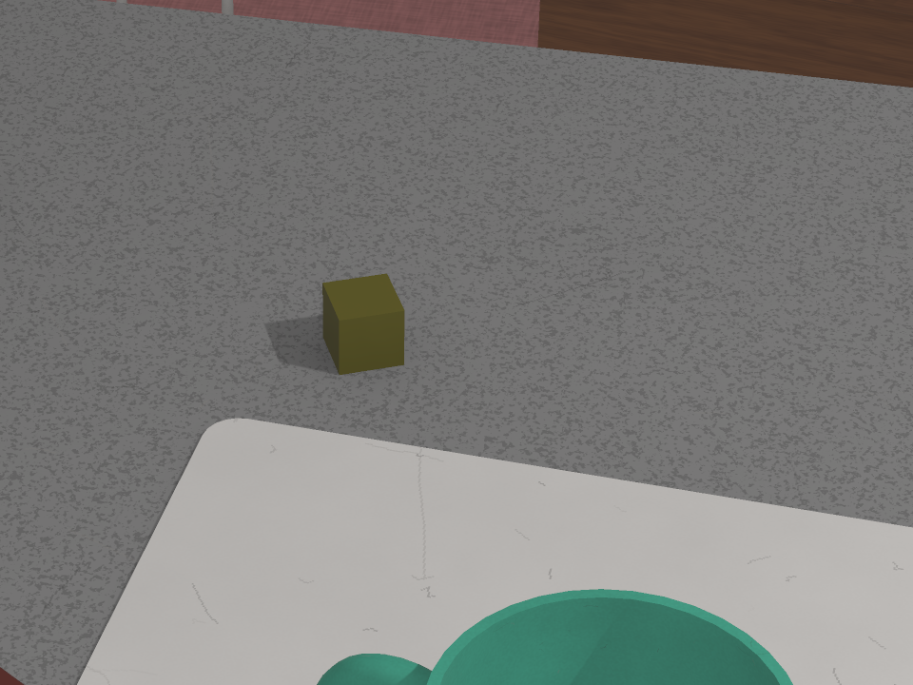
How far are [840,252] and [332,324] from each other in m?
0.19

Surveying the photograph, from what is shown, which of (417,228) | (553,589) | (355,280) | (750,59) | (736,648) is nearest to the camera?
(736,648)

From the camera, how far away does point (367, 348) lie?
2.749 feet

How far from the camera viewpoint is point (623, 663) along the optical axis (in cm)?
64.0

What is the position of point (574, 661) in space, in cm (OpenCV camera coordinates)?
(2.9, 7.8, 63.9)

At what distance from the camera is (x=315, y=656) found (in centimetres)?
73.3

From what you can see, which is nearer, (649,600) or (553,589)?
(649,600)

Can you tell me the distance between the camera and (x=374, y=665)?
2.043 feet

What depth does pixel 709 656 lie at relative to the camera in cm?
62.7

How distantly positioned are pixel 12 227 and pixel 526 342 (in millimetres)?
186

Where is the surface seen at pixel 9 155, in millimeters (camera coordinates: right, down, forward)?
(-161, -67, 942)

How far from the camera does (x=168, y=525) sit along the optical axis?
777 millimetres

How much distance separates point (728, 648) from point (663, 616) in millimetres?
18

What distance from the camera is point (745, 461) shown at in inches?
31.90

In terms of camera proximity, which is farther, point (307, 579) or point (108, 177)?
point (108, 177)

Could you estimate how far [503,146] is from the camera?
3.133 feet

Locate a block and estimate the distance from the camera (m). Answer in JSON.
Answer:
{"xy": [363, 323], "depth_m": 0.832}

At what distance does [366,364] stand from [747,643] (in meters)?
0.25
